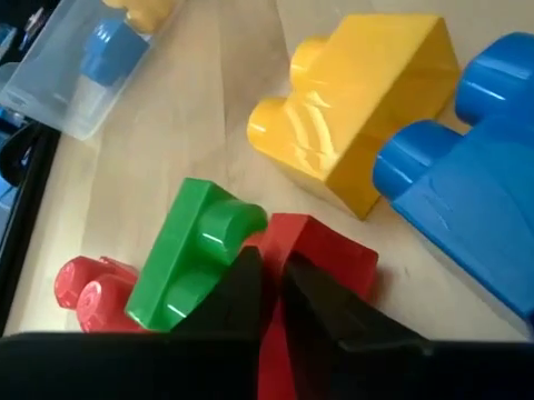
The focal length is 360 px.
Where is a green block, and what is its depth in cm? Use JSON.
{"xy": [213, 221], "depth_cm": 13.1}
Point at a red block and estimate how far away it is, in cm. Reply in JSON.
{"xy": [296, 233], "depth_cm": 9.8}
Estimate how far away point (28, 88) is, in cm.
30.4
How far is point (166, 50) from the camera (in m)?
0.30
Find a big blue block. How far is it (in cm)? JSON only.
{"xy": [116, 48], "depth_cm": 32.7}
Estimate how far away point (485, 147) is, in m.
0.08
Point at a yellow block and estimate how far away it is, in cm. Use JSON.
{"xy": [375, 73], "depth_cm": 11.2}
